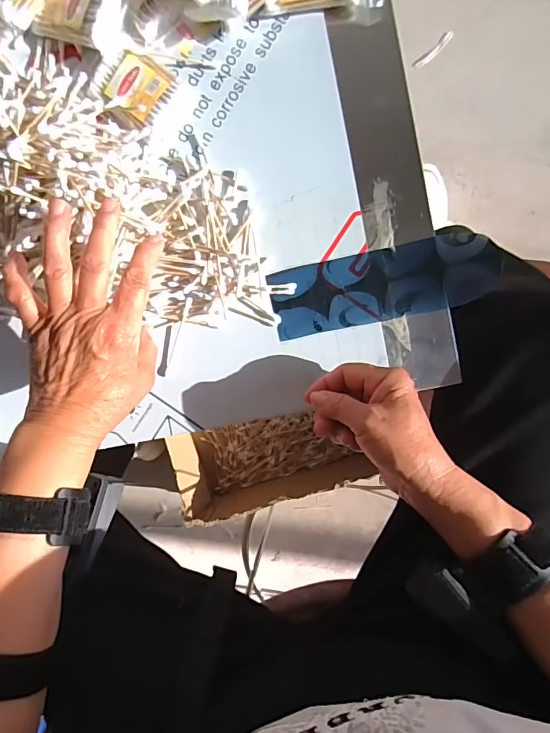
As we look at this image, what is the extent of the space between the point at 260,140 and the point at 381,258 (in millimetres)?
147

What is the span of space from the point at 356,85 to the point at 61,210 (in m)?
0.26

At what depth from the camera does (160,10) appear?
36.9 cm

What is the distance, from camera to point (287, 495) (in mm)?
716

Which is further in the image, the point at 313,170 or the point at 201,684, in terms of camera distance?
the point at 313,170

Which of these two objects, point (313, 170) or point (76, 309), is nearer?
point (76, 309)

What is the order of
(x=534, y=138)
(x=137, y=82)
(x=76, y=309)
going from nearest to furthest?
1. (x=76, y=309)
2. (x=137, y=82)
3. (x=534, y=138)

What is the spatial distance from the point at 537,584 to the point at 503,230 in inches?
27.36

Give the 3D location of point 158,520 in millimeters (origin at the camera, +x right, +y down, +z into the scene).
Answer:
(-230, 304, 875)

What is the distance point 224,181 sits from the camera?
38.7 centimetres

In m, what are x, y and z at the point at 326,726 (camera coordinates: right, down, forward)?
(0.024, 0.166, 0.205)

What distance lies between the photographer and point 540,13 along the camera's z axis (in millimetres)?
763

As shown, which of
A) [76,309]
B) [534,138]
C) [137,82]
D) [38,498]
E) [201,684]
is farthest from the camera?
[534,138]

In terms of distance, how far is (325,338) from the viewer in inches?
15.25

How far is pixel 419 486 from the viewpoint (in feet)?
1.00

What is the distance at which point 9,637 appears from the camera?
0.25 metres

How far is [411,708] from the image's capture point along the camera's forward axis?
20.0 centimetres

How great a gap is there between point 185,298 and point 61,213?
0.393 ft

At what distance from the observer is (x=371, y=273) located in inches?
14.95

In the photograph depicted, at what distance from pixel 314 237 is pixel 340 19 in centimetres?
18.5

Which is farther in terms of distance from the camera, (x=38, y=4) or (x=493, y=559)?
(x=38, y=4)

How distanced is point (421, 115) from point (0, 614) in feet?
3.11

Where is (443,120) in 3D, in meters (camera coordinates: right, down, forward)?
(0.316, -0.461, 0.831)
